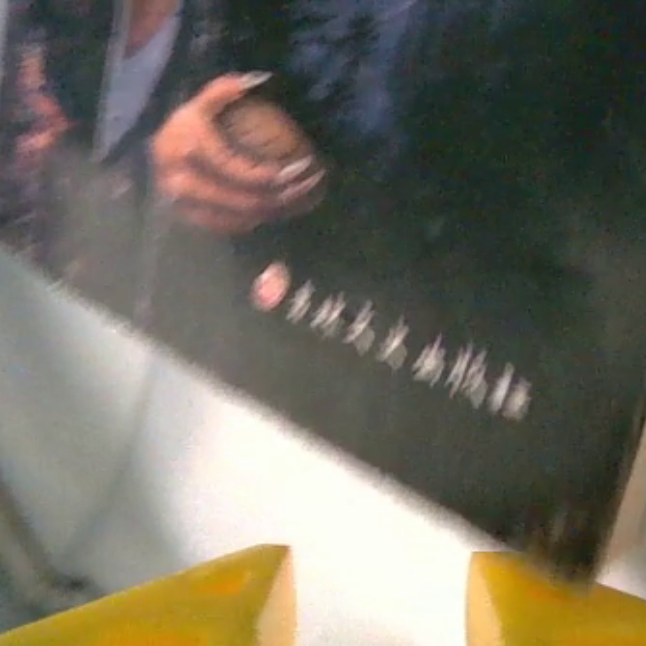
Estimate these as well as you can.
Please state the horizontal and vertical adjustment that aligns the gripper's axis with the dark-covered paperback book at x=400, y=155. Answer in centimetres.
0.2 to the right, 5.2 up
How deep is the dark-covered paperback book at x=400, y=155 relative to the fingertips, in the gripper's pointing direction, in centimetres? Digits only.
0.6
